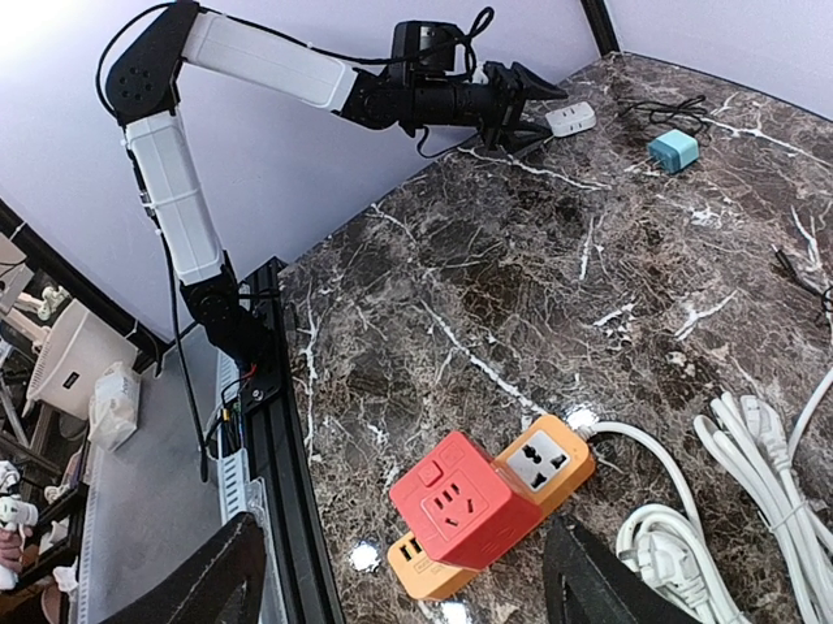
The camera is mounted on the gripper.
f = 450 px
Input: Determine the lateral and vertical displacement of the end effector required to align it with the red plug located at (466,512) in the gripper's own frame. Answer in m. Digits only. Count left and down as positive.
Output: [-0.033, 0.105]
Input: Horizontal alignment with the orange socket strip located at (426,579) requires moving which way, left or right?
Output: right
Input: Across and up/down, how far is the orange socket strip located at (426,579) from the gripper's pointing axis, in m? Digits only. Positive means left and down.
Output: [-0.014, 0.189]
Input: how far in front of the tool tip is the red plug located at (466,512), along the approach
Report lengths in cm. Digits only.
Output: 9.3
